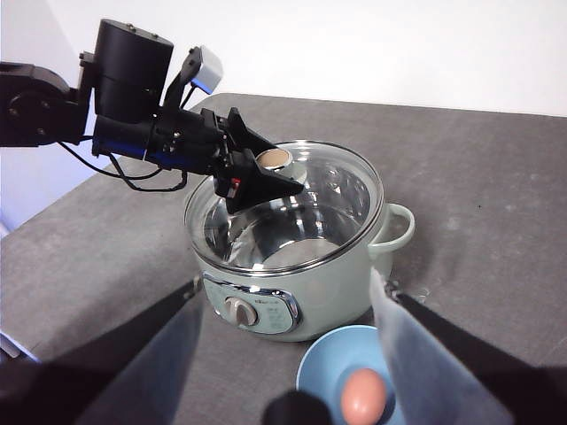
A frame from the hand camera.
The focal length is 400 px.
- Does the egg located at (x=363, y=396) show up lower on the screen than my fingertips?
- Yes.
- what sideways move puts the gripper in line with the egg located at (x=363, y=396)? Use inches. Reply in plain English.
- 2.7 in right, roughly.
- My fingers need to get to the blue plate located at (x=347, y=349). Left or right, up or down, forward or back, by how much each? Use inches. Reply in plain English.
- That's 2.4 in right, 8.4 in down and 8.8 in forward.
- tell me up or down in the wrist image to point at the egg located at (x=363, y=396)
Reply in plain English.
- Down, toward the egg located at (x=363, y=396).
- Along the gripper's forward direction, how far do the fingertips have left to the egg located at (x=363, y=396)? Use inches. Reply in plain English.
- The egg located at (x=363, y=396): 6.8 in.
